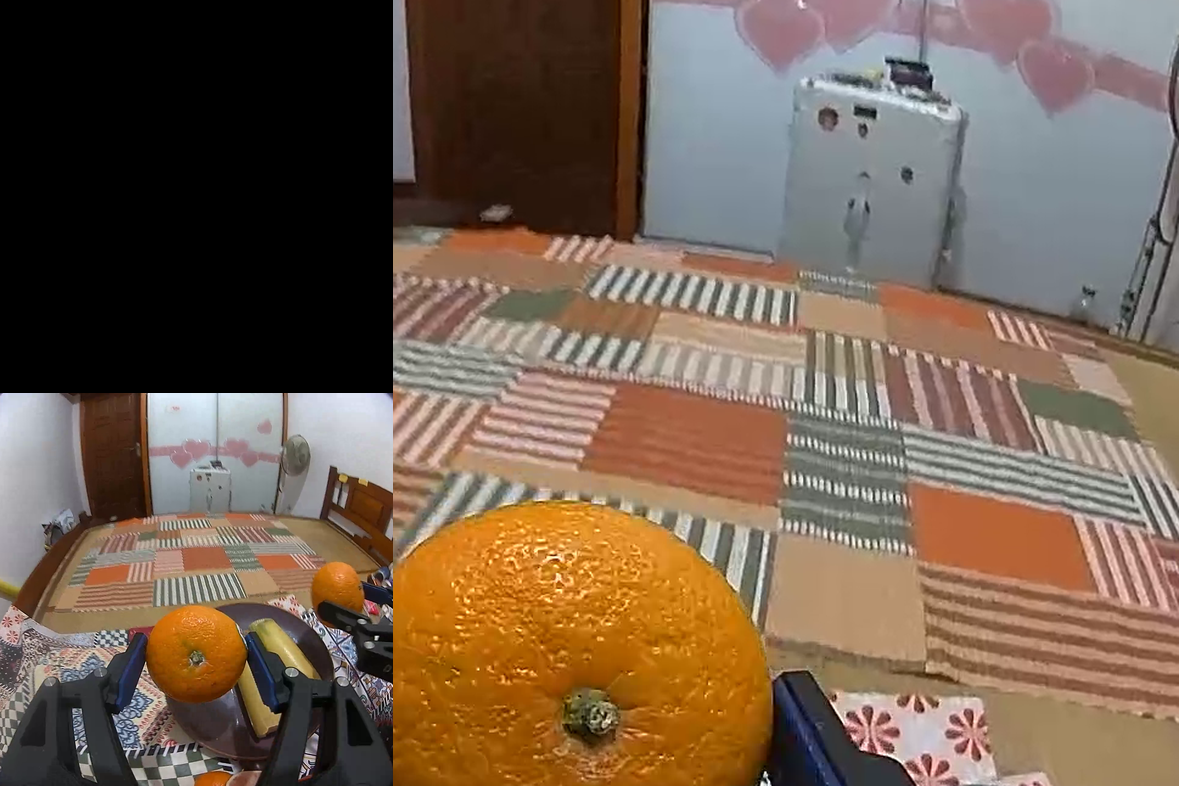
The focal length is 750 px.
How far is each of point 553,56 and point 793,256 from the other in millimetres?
1272

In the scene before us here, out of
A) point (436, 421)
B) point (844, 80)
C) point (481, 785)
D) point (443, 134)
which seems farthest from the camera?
point (443, 134)

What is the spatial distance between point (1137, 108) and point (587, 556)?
2.13 metres

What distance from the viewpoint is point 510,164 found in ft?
8.14

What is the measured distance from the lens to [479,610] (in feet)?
0.28

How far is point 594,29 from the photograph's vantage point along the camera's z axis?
7.403 ft

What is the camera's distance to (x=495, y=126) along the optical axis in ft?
7.93

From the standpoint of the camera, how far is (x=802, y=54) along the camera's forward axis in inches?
70.76

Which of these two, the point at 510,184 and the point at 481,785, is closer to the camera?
the point at 481,785

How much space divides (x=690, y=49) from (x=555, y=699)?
195.4cm

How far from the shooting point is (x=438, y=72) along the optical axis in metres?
2.32

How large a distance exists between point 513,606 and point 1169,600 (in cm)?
71.0

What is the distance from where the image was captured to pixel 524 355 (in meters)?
0.81

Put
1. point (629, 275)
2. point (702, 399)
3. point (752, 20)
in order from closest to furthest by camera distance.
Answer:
point (702, 399)
point (629, 275)
point (752, 20)

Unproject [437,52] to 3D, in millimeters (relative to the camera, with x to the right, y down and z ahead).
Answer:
(-1126, -1257, 2281)

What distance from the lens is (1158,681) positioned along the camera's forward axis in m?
0.55

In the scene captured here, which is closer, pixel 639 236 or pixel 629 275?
pixel 629 275

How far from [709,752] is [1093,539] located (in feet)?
2.29

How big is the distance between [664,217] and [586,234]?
2.298 ft

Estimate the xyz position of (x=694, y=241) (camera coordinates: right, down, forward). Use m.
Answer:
(-0.236, -0.414, 2.031)

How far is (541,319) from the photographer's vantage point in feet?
2.96

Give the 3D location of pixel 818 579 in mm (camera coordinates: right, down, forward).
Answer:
(28, 142, 578)

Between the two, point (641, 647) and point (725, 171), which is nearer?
point (641, 647)
